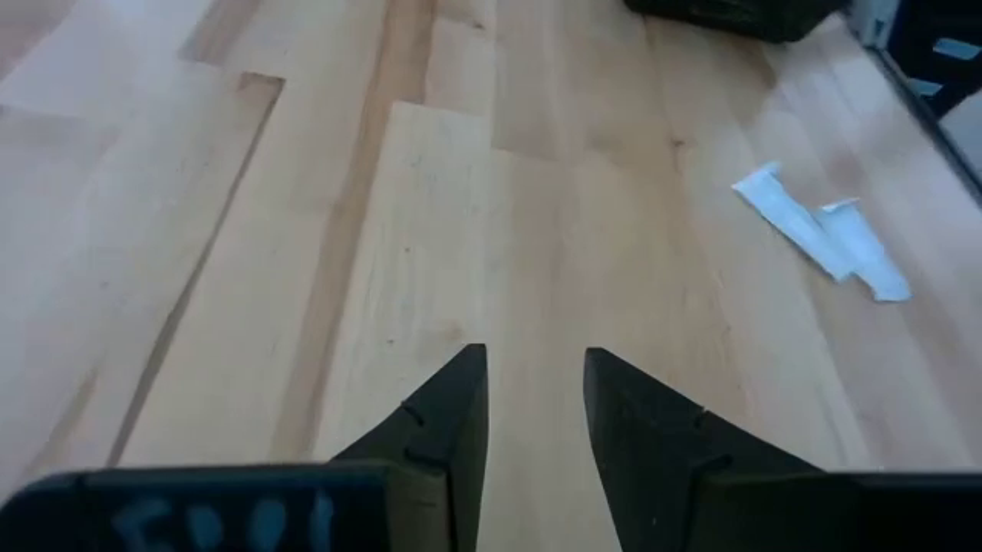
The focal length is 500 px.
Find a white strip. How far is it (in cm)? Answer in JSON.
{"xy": [761, 190], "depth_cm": 23.0}
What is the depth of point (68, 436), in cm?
11.7
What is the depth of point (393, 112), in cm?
20.7
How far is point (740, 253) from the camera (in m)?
0.206
